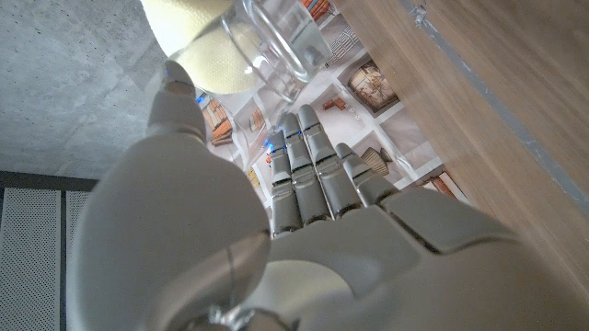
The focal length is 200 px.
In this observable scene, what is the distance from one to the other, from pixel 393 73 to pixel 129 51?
91.2cm

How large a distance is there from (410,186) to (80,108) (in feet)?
4.135

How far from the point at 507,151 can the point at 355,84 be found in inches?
15.69

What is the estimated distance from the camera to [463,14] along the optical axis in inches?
7.78

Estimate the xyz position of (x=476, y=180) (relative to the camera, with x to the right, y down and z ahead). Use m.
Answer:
(0.315, 0.015, 0.346)

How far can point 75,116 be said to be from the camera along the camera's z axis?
0.886m

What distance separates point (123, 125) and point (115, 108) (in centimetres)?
10.9

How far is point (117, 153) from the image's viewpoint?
3.844ft

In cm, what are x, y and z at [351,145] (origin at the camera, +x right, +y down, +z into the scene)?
(16.6, -6.3, 55.1)

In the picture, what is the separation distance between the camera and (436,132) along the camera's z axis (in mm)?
400

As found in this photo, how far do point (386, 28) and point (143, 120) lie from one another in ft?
3.786

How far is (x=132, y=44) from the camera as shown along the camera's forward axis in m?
0.751

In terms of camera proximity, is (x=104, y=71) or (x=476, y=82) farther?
(x=104, y=71)

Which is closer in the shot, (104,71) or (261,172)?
(261,172)

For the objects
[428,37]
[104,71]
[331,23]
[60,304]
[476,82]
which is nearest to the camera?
[476,82]

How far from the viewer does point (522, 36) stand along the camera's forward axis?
15.7cm

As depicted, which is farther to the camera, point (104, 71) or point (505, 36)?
point (104, 71)

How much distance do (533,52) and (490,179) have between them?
0.674 feet

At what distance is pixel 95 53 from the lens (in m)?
0.728

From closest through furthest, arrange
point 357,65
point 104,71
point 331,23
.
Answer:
point 357,65
point 331,23
point 104,71

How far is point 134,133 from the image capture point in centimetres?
110.1

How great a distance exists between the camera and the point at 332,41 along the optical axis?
0.638m

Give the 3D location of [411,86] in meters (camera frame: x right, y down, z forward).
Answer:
(0.239, -0.151, 0.400)
